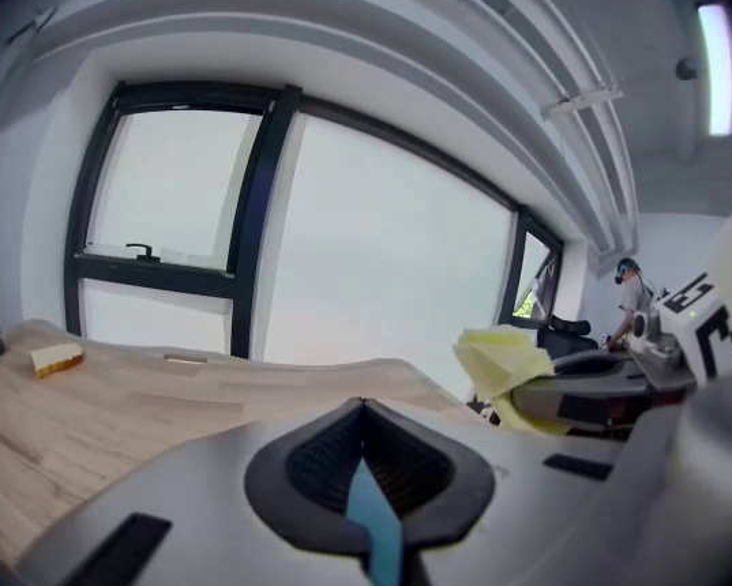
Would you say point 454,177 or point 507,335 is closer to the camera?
point 507,335

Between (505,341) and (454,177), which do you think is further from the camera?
(454,177)

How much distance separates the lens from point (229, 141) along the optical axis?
26.02 inches

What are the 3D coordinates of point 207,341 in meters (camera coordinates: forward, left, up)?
(0.745, 0.687, -0.210)

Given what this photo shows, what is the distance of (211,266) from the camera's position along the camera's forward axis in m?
0.737

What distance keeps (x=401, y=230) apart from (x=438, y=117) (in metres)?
0.569

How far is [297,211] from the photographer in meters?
0.843

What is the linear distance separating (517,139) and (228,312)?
1.660 meters

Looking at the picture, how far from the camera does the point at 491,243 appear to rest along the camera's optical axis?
4.272 feet

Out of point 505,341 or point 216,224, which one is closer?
point 505,341

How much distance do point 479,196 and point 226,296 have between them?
1536mm

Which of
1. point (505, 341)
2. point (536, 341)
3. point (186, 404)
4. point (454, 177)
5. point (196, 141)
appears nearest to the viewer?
point (505, 341)

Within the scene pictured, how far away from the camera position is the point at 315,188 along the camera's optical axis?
853 mm

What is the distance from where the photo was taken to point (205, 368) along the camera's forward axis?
1.309 ft

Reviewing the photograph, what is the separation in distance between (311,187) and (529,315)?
2.212 metres

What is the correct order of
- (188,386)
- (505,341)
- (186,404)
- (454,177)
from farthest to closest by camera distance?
1. (454,177)
2. (188,386)
3. (186,404)
4. (505,341)

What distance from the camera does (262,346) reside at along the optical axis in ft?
2.871

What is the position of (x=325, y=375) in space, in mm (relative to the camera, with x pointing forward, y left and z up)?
(515, 108, -219)

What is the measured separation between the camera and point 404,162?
3.218 ft

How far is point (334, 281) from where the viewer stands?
951 millimetres

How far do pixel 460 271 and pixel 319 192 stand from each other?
928 mm

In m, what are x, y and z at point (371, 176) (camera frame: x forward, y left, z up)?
(0.932, -0.030, 0.572)

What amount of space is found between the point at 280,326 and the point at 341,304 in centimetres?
30.6
